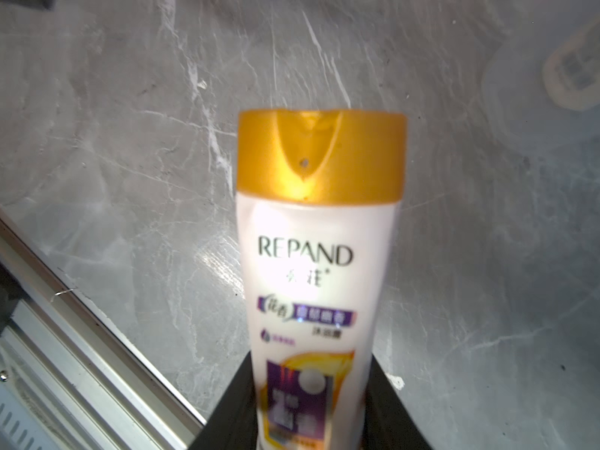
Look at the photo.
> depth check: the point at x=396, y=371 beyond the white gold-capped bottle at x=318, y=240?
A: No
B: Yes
B
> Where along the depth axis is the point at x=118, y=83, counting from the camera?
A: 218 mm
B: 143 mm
A
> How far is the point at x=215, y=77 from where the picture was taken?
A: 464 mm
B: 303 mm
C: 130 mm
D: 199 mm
D
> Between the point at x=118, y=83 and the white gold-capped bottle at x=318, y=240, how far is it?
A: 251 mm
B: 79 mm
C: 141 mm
A
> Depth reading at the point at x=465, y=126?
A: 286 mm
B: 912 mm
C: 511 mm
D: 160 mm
D
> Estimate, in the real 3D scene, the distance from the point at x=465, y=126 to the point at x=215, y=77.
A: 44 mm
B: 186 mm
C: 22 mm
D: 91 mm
B
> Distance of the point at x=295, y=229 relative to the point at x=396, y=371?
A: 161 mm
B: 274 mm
A
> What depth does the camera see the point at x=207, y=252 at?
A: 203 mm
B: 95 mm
A
